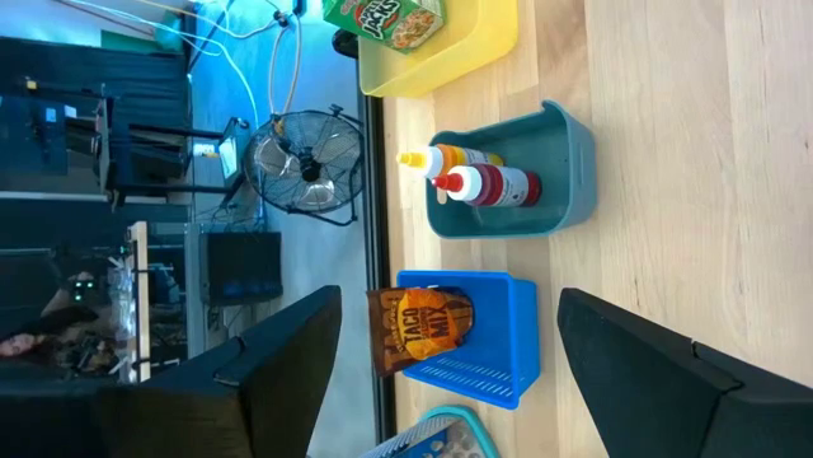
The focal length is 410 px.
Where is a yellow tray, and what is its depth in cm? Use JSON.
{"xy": [470, 45], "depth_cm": 38.0}
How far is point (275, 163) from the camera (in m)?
1.787
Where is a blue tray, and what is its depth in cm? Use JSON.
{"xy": [489, 323], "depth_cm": 42.6}
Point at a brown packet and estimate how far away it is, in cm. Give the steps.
Position in the image: (419, 323)
Edge pixels: (420, 288), (424, 359)
Size in pixels = √((424 - 420)² + (359 - 288)²) = 71 px
Real size ≈ 7.0 cm
Depth = focal length · real size / size in pixels = 410 · 7.0 / 71 = 40.4 cm
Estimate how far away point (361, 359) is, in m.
2.157
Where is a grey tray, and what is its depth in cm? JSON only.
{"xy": [546, 172], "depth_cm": 37.3}
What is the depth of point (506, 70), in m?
0.409
